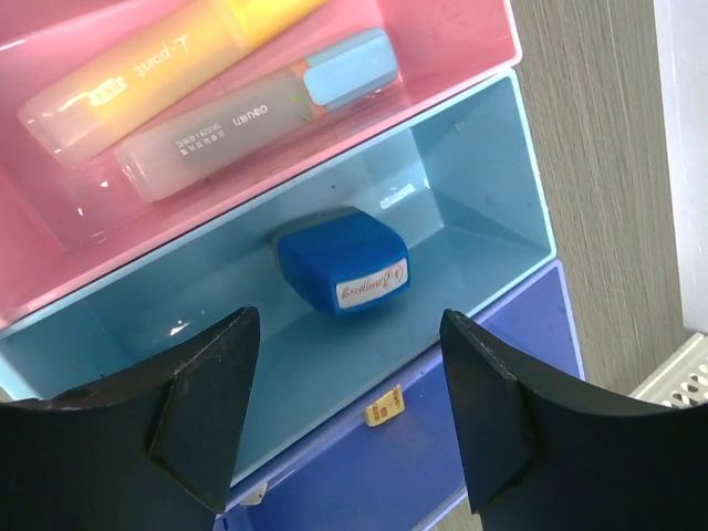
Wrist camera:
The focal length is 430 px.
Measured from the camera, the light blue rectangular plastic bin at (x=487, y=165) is 17.5 centimetres away.
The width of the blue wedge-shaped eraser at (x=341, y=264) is 5.4 centimetres.
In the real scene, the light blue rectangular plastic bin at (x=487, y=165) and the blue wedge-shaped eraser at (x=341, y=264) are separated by 7.2 centimetres, point to point.
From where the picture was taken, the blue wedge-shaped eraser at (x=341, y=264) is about 16.2 centimetres away.
